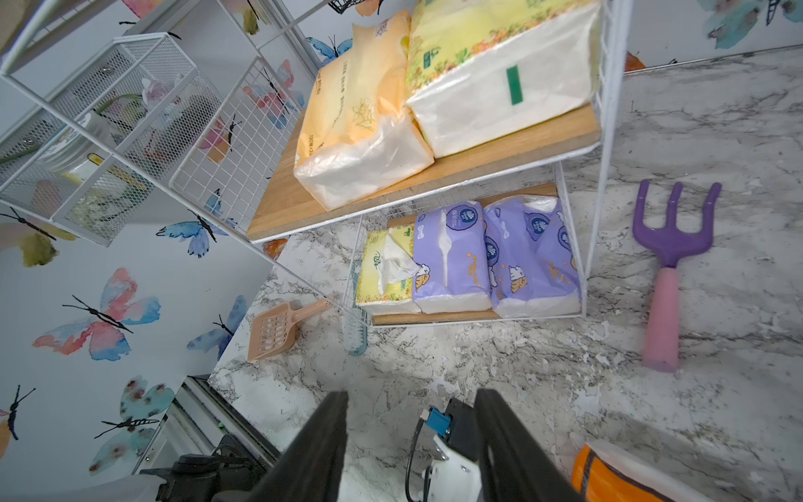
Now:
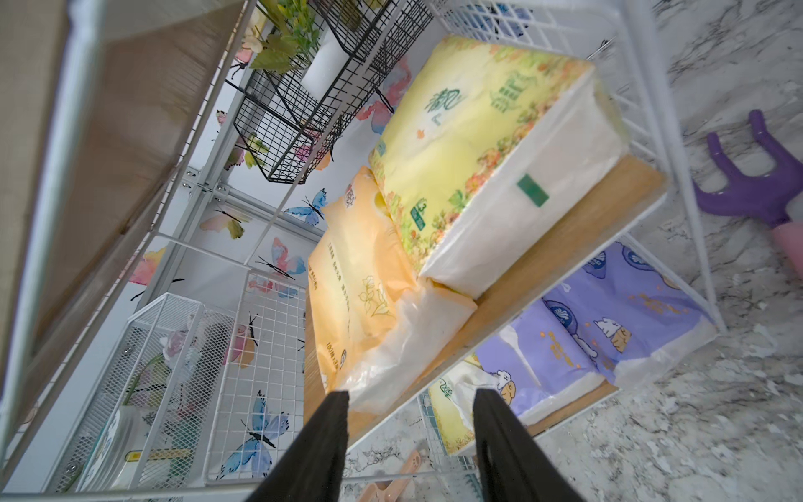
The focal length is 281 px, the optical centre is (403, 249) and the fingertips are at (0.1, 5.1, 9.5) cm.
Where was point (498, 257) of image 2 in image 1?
[466, 130]
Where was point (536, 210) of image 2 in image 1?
[509, 106]
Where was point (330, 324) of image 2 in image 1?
[318, 123]
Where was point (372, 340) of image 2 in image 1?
[348, 139]
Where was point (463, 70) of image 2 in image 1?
out of view
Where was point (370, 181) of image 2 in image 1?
[405, 24]
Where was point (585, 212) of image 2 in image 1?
[540, 132]
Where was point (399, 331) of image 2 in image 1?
[371, 138]
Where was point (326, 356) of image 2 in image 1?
[305, 144]
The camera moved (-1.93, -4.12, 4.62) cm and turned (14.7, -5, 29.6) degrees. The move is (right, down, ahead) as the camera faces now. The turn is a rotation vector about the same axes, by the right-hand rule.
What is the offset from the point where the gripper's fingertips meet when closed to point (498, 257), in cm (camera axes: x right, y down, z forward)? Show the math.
Match in image 1: (466, 130)
Lens distortion: small, but non-square pixels can throw off triangulation
Depth by eye ≈ 13.2 cm
Right of the camera = (x − centre x) × depth / focal length = (498 − 403) × 13.2 / 281 = 4.5 cm
Down from the camera = (y − centre y) × depth / focal length = (257 − 249) × 13.2 / 281 = 0.4 cm
Offset = (right, down, depth) − fingertips = (4.5, 0.4, 13.2) − (0.1, 5.1, 9.5) = (4.4, -4.7, 3.7) cm
Would the fingertips close on that exact spot? no
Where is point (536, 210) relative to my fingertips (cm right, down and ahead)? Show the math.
Match in image 1: (509, 106)
Lens distortion: small, but non-square pixels can throw off triangulation
Depth by eye ≈ 12.1 cm
Right of the camera = (x − centre x) × depth / focal length = (536 − 403) × 12.1 / 281 = 5.7 cm
Down from the camera = (y − centre y) × depth / focal length = (210 − 249) × 12.1 / 281 = -1.7 cm
Offset = (right, down, depth) − fingertips = (5.7, -1.7, 12.1) − (0.1, 5.1, 9.5) = (5.6, -6.8, 2.6) cm
Would the fingertips close on that exact spot? no
